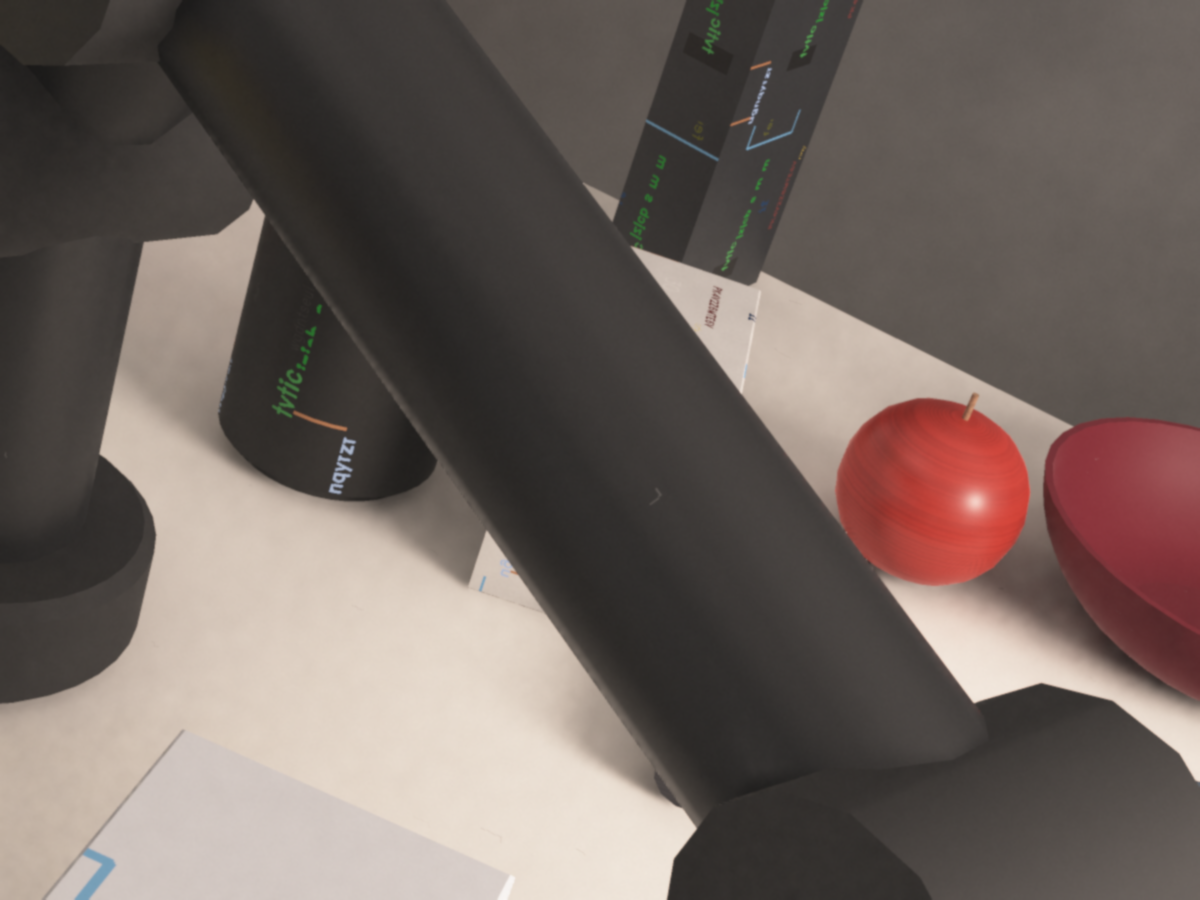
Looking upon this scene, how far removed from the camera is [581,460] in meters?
0.405

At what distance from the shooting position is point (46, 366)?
0.540m

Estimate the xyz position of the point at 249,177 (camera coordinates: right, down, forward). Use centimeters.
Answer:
(-7.3, -5.7, 44.3)

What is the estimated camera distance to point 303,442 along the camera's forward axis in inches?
27.06

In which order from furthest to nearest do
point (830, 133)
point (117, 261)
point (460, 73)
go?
point (830, 133)
point (117, 261)
point (460, 73)

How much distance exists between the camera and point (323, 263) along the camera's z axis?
434mm

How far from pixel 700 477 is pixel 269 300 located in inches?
11.94

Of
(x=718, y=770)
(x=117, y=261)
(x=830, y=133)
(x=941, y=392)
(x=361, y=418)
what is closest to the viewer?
(x=718, y=770)

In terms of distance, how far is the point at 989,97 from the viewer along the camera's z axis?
1065 millimetres

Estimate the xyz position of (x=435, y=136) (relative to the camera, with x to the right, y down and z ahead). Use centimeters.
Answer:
(-3.3, -6.2, 42.3)

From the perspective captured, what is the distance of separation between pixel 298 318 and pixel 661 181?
23.1 cm

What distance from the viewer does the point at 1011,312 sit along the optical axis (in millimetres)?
1101

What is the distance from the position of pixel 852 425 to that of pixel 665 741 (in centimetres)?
46.8

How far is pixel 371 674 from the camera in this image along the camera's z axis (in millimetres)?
635

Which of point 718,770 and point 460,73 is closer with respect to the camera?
point 718,770

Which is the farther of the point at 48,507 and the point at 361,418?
the point at 361,418

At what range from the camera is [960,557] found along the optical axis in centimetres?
74.0

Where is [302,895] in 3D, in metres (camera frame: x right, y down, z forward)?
(-0.045, 0.068, 0.325)

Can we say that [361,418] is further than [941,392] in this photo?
No

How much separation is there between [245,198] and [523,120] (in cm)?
12.9

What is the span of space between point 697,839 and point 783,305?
562mm

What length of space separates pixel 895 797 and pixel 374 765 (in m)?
0.256

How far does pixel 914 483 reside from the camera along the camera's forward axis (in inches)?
28.87
